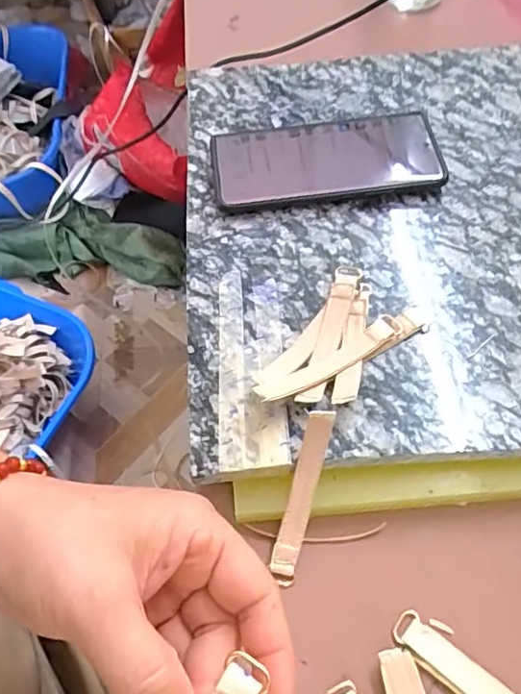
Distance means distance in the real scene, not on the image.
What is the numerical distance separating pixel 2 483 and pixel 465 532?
0.24m

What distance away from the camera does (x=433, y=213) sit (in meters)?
0.39

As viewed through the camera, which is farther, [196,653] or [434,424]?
[434,424]

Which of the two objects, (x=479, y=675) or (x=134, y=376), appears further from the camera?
(x=134, y=376)

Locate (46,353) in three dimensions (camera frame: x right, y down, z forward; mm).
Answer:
(-390, 11, 1028)

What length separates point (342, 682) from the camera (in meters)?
0.28

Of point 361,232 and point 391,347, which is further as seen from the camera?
point 361,232

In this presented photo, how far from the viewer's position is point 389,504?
0.32 metres

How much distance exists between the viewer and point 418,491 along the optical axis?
1.022ft

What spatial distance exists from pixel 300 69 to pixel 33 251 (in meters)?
0.97

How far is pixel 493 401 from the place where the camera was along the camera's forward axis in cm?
31.8

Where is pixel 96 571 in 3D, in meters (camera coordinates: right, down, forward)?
(-0.056, 0.076, 0.192)

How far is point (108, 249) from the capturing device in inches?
49.41

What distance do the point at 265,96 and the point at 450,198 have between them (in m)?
0.17

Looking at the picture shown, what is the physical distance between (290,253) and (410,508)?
0.579 ft

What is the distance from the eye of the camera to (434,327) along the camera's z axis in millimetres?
343

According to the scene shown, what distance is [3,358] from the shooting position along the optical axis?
911 millimetres

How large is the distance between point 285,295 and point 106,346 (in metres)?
0.92

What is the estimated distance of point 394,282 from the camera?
0.36 metres

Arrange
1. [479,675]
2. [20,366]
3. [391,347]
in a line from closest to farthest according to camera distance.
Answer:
[479,675] < [391,347] < [20,366]

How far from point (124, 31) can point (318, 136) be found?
998mm

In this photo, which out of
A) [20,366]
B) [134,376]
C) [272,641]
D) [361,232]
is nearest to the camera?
[272,641]

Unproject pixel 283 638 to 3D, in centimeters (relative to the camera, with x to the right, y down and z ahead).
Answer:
(0.8, 10.6, 20.6)
